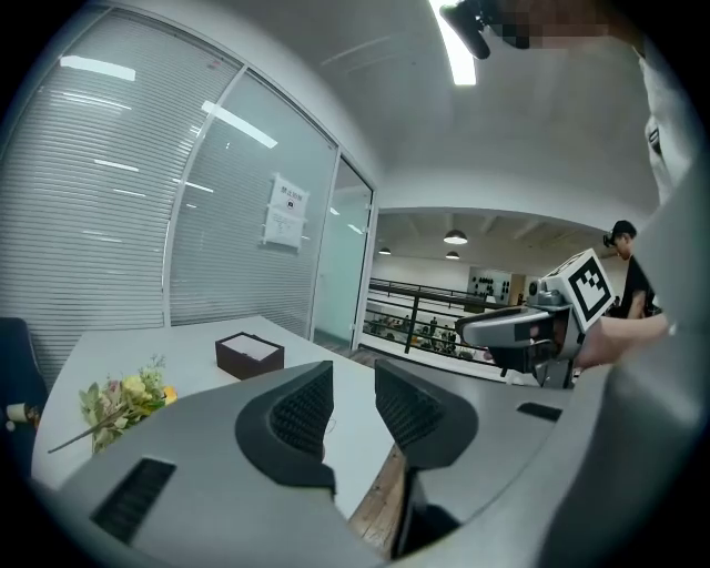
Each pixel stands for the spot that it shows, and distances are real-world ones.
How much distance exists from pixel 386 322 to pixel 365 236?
151.6 cm

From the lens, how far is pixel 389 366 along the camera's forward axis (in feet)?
0.294

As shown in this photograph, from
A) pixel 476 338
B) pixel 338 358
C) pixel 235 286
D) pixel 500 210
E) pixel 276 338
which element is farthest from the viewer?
pixel 500 210

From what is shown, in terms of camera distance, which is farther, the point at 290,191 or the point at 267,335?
the point at 290,191

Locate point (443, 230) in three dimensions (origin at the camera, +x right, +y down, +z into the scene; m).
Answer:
(2.031, -1.164, 3.497)

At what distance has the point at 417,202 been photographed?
2219 mm

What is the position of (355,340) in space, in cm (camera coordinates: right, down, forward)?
(1.5, 90.4, 247.0)

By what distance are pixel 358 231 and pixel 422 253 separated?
2.077 meters

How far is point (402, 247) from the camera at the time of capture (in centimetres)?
385.1

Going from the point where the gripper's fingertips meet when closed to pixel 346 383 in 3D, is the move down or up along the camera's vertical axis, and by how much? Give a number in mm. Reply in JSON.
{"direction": "down", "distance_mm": 300}

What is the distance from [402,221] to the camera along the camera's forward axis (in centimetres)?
371.3

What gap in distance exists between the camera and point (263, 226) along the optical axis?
1.000m

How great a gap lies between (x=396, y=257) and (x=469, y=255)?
1666 mm

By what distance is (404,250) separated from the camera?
382.9cm

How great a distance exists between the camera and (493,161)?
5.276ft

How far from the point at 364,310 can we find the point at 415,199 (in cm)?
182.8

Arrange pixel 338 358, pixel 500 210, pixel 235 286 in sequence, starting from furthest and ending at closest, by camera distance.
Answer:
pixel 500 210
pixel 235 286
pixel 338 358

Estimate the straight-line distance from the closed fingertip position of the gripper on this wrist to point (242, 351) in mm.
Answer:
575

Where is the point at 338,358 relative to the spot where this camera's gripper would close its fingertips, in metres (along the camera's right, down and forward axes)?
(-0.076, 0.285, 0.574)

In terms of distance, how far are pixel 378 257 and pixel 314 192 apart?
109.20 inches

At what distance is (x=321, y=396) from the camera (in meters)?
0.078

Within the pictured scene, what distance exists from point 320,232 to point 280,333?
0.987 meters

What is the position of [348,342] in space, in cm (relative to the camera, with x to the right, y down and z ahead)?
(-8.6, 93.2, 244.8)

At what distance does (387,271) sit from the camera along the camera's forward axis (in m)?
3.864

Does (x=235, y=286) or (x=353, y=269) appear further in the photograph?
(x=353, y=269)

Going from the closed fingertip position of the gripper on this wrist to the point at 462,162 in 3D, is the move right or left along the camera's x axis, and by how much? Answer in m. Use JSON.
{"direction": "right", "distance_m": 1.514}
